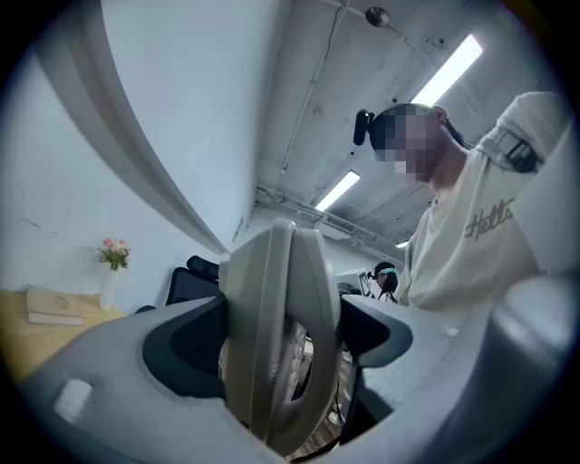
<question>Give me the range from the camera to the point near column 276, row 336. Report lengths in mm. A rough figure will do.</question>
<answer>~78 millimetres</answer>
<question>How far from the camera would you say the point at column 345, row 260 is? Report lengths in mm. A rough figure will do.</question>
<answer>~4221 millimetres</answer>
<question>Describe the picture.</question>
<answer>A gripper with dark pads holds a pale plastic object in a white room, with a person in a light top standing on the right and a vase of flowers on a table to the left.</answer>
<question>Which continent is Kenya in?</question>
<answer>Kenya is in Africa.</answer>
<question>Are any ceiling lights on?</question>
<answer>Yes, they're lit.</answer>
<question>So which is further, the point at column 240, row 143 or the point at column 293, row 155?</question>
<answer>the point at column 293, row 155</answer>
